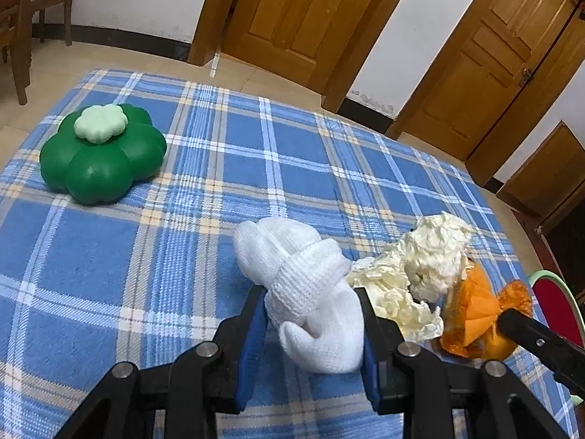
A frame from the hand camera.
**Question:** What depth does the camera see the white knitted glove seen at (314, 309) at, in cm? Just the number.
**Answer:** 10.0

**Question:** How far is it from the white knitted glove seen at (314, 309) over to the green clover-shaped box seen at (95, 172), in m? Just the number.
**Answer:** 0.146

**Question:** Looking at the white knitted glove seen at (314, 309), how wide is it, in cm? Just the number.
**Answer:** 3.6

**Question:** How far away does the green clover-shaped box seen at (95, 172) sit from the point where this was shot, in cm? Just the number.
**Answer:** 13.6

